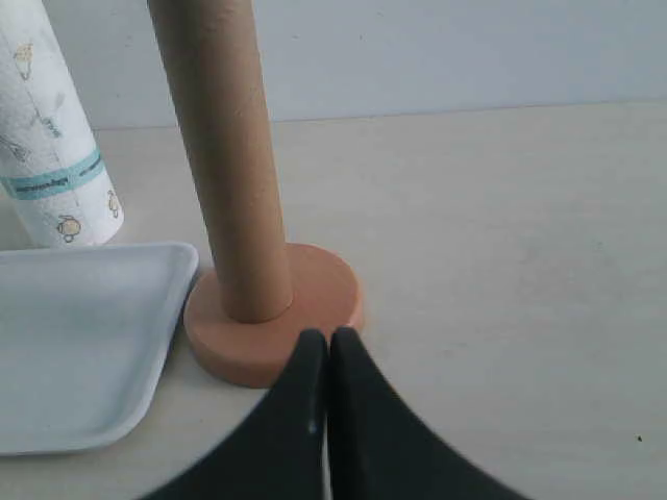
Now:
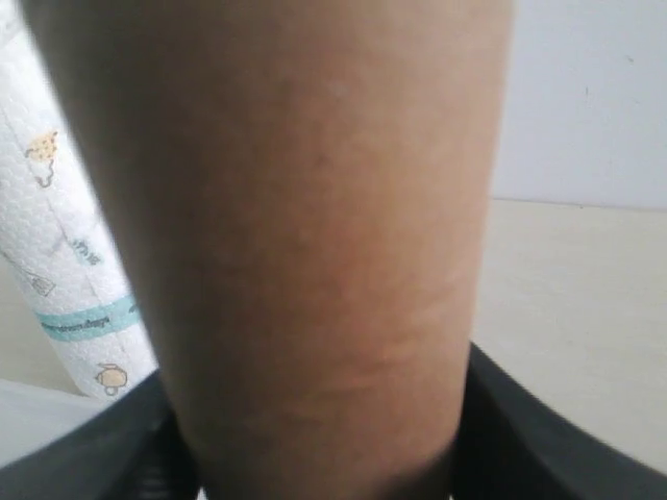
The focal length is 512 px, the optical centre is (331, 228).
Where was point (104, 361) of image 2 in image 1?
[64, 214]
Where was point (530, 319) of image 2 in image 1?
[343, 169]
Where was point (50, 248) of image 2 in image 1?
[28, 123]
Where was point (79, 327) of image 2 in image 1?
[47, 185]
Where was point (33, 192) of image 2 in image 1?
[18, 82]
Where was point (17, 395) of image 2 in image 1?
out of view
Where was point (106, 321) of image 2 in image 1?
[66, 181]
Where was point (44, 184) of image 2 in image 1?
[25, 78]
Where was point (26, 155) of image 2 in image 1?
[14, 57]
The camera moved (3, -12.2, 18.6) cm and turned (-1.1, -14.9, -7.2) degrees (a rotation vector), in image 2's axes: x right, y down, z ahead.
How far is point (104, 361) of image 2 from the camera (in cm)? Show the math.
In image 1: (64, 214)
Lens distortion: small
Corrected for the turn = (64, 214) rotated by (1.1, 14.9, 7.2) degrees = (220, 183)
Parallax in y = 183 − 361 = -178 px
Pixels from centre = 183 − 228 = -45 px
Depth = (focal length × move down − pixels from centre × move ahead) ÷ parallax = (512 × (-12.2) − (-45) × 18.6) ÷ (-178) = (-6246.4 − (-837)) ÷ (-178) = -5409.4 ÷ (-178) = 30.4 cm
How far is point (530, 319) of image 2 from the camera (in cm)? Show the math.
In image 1: (343, 169)
Lens distortion: small
Corrected for the turn = (343, 169) rotated by (1.1, 14.9, 7.2) degrees = (488, 167)
Parallax in y = 167 − 319 = -152 px
Pixels from centre = 167 − 228 = -61 px
Depth = (focal length × move down − pixels from centre × move ahead) ÷ parallax = (512 × (-12.2) − (-61) × 18.6) ÷ (-152) = (-6246.4 − (-1134.6)) ÷ (-152) = -5111.8 ÷ (-152) = 33.6 cm
